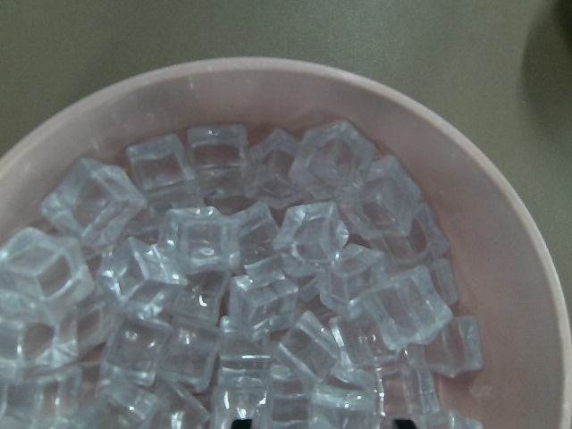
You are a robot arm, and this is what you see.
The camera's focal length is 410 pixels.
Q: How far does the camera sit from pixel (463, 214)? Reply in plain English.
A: Pixel (463, 214) lies at roughly 14.8 centimeters from the camera.
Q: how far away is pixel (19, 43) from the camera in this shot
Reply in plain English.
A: In this image, the depth of pixel (19, 43) is roughly 20.5 centimeters.
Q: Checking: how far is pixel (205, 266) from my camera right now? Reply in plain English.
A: The distance from the camera to pixel (205, 266) is 15.8 centimeters.
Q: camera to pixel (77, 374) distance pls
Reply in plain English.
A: From where the picture was taken, pixel (77, 374) is about 14.6 centimeters away.
